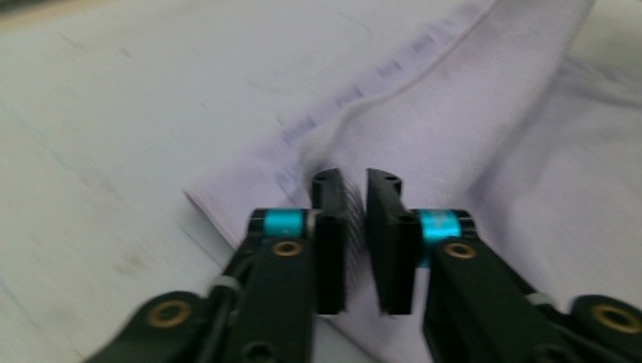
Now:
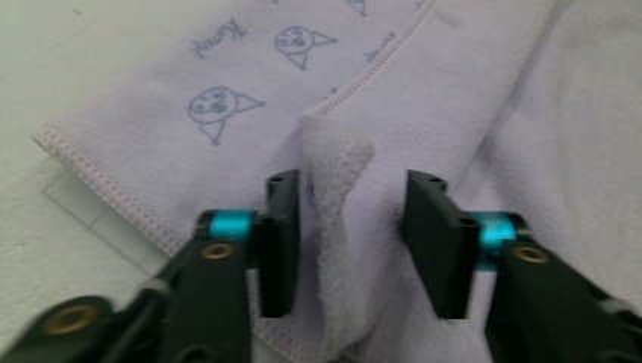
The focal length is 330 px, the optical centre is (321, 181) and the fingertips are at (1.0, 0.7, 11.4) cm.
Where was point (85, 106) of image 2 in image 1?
[215, 172]
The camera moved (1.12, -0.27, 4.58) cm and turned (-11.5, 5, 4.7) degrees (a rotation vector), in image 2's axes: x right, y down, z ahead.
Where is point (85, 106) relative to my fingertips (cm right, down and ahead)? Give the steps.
Match in image 1: (215, 172)
Lens distortion: small
Corrected for the turn = (215, 172) rotated by (11.5, -5, -4.7) degrees = (176, 114)
Disparity in x = 176 - 85 = 91 px
Pixels from centre = 176 - 321 = -145 px
Depth = (focal length * move right - pixels from centre * move ahead) / disparity = (330 * 1.12 - (-145) * 4.58) / 91 = (369.6 - (-664.1)) / 91 = 1033.7 / 91 = 11.4 cm
Right of the camera = (x - centre x) * depth / focal length = (85 - 321) * 11.4 / 330 = -8.2 cm
Down from the camera = (y - centre y) * depth / focal length = (106 - 181) * 11.4 / 330 = -2.6 cm
From the fingertips = (right, down, depth) - fingertips = (-8.2, -2.6, 11.4) - (1.0, 0.7, 11.4) = (-9.2, -3.3, 0.0) cm
Between the fingers? no
